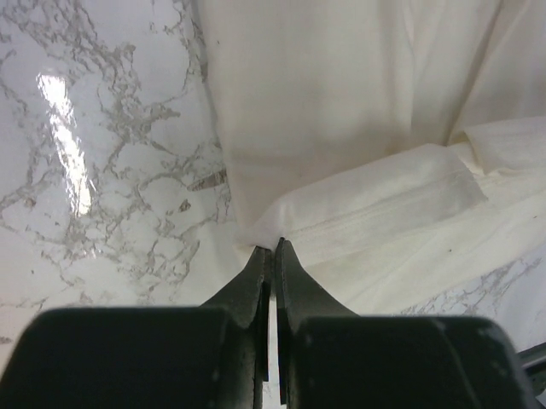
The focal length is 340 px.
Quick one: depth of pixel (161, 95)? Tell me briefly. Somewhere near 0.161 meters.
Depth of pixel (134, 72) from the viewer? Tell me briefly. That's 0.153 meters.
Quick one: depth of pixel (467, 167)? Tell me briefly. Its depth is about 0.185 meters.
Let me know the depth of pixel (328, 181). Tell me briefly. The depth is 0.159 meters.
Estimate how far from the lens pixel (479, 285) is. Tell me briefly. 0.339 meters or so.
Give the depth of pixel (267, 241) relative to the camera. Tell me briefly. Close to 0.140 meters.
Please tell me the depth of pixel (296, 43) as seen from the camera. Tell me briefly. About 0.167 meters.
